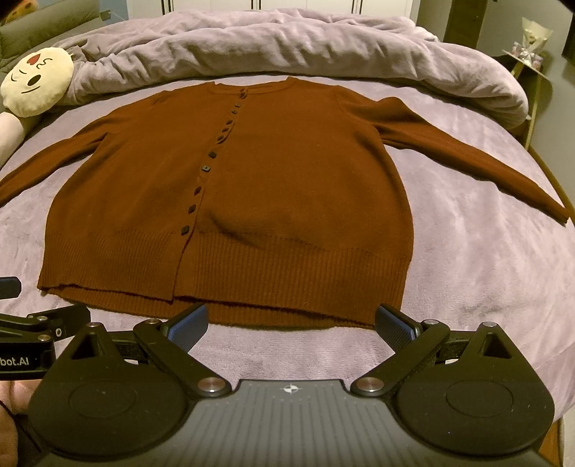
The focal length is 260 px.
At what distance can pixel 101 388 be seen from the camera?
0.045 meters

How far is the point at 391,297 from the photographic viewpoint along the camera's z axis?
0.752 feet

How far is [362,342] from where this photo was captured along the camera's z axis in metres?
0.215

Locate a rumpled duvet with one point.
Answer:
(288, 43)

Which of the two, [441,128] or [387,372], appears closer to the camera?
[387,372]

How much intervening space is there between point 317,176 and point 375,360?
0.210m

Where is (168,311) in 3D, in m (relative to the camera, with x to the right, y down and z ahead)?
(-0.111, 0.062, 0.219)

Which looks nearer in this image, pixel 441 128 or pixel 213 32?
pixel 441 128

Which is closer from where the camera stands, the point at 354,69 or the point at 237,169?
the point at 237,169

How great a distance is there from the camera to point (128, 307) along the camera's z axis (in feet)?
0.713

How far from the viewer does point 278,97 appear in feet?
1.491

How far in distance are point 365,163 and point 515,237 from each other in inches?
9.23

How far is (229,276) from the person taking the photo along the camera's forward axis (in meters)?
0.231

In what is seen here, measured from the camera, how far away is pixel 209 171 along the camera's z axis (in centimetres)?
31.1

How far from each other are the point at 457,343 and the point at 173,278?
22.5 cm

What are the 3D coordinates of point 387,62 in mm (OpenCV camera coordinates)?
(233, -435, 511)

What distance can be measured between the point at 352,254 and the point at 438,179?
0.638ft

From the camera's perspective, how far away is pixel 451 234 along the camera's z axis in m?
0.272
